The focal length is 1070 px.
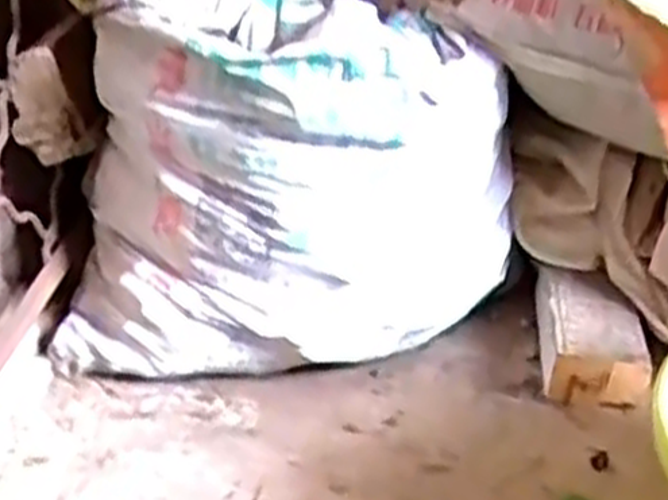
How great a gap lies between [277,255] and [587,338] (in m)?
0.307

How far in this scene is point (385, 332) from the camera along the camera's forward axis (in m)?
1.002

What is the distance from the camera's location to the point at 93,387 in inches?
41.93

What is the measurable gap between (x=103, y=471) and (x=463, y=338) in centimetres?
40.3

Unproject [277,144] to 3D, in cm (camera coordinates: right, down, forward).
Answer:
(-4.7, -8.8, 89.3)

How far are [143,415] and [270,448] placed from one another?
14.5cm

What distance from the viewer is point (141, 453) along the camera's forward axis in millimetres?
972

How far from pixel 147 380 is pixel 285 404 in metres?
0.148

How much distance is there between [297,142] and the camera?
0.884m

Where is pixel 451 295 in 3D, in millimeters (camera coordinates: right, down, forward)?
(116, 45, 1053)

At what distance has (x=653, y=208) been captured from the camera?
3.689 ft

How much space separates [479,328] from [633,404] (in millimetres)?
214

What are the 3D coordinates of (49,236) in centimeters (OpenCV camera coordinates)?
(-29.0, -1.4, 109.5)

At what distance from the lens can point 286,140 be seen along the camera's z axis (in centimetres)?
88.7

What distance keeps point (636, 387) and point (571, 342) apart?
0.071 metres

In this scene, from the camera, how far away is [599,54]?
34.82 inches

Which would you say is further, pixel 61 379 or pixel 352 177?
pixel 61 379

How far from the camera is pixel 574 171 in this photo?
1118mm

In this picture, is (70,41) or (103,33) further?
(70,41)

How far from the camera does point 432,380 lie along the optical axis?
3.542 feet
